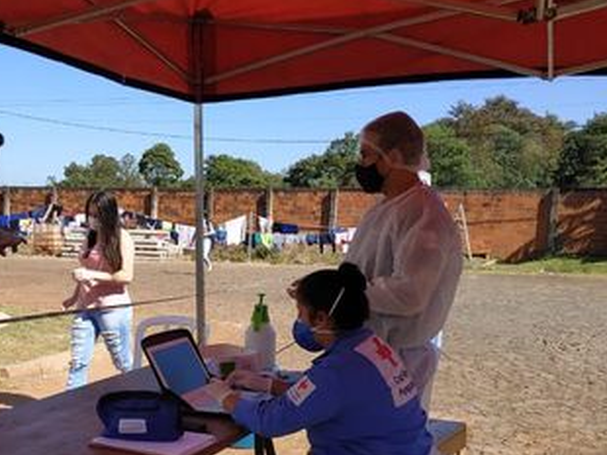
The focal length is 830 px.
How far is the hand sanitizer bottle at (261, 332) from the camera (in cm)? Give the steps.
Edges: (260, 292), (260, 370)
Physical size ~ 37.6 cm
Apparent size = 370 - 292 = 78 px
Depth = focal length * physical size / apparent size = 830 * 37.6 / 78 = 400.1 cm
